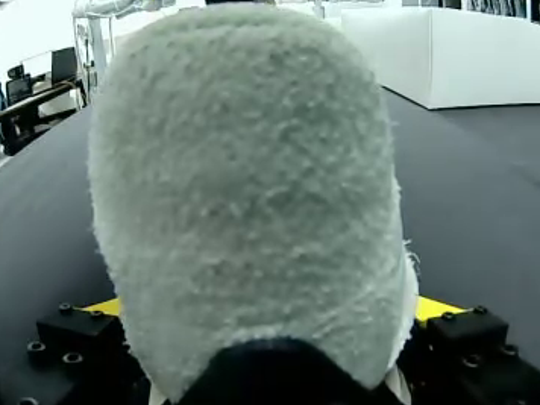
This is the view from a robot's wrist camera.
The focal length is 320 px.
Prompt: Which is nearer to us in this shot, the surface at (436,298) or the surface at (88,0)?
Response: surface at (436,298)

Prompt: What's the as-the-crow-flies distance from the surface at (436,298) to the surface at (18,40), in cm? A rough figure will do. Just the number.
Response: 595

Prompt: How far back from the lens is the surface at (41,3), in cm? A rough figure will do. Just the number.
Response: 329

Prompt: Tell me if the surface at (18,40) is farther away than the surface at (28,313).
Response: Yep.

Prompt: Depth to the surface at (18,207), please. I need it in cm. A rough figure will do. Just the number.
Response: 26

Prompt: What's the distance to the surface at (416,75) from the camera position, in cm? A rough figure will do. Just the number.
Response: 39

